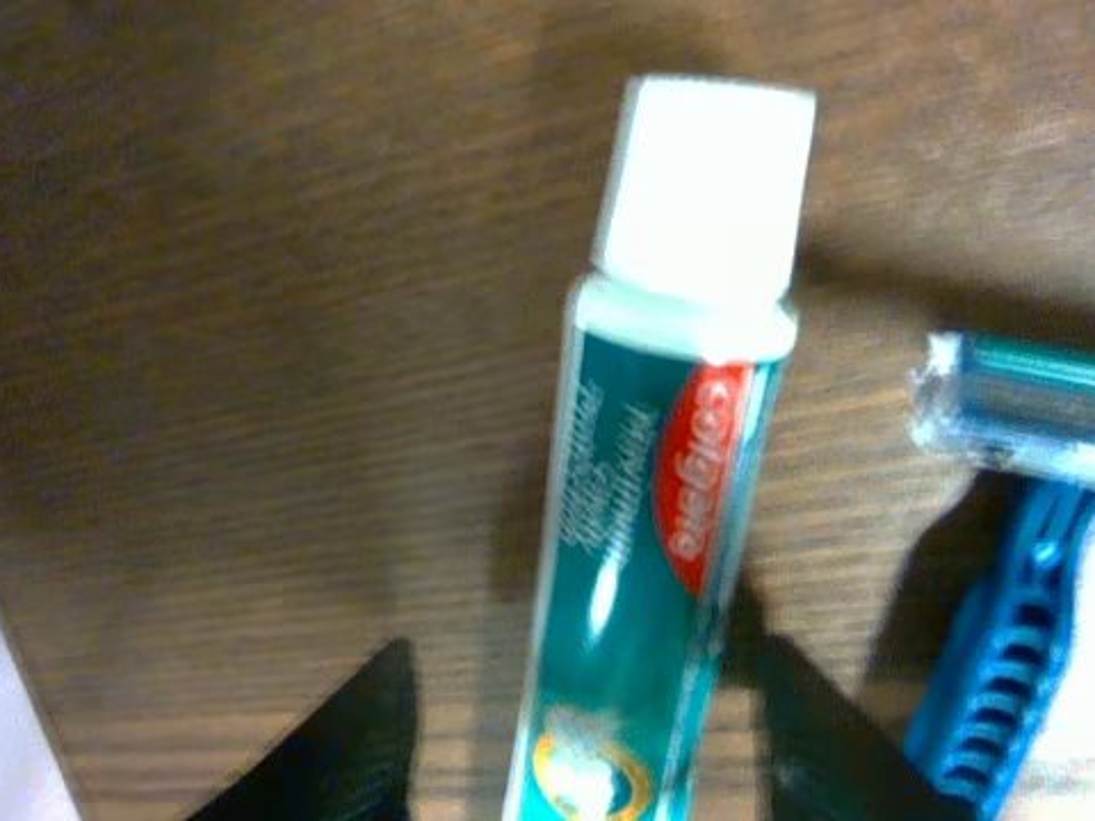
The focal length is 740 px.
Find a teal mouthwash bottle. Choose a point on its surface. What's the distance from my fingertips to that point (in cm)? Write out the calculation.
Where the fingertips would meet: pixel (566, 679), depth ≈ 9.5 cm
Teal mouthwash bottle: pixel (678, 318), depth ≈ 6.7 cm
Forward = object depth − fingertip depth = 6.7 − 9.5 = -2.8 cm
Right of the fingertips ≈ 1.0 cm
Down from the fingertips ≈ -4.3 cm
Distance = √(forward² + right² + down²) = √((-2.8)² + 1.0² + (-4.3)²) = 5.2 cm
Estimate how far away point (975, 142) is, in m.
0.077
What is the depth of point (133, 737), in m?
0.130
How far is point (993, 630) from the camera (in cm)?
8.3
